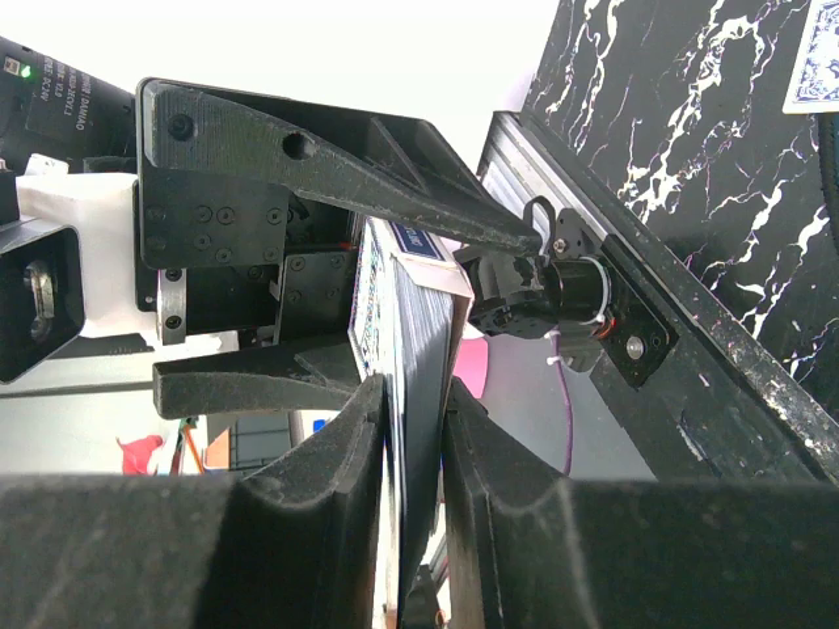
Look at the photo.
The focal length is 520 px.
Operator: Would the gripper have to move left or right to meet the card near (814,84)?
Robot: right
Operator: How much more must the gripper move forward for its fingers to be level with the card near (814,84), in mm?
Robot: about 216 millimetres
